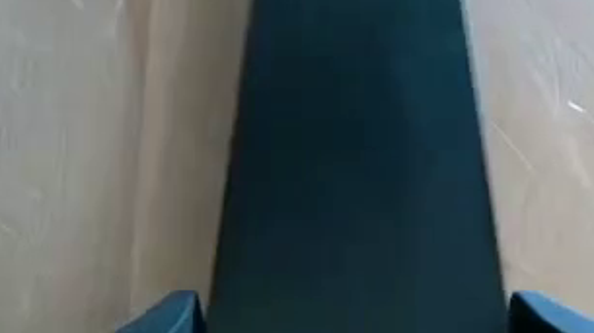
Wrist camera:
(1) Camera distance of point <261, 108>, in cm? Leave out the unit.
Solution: 12.6
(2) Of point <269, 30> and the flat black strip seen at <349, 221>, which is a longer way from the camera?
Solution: point <269, 30>
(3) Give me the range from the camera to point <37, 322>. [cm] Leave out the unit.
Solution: 11.8
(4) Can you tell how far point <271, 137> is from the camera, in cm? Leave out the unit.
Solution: 12.2
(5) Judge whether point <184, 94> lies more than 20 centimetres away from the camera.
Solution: No
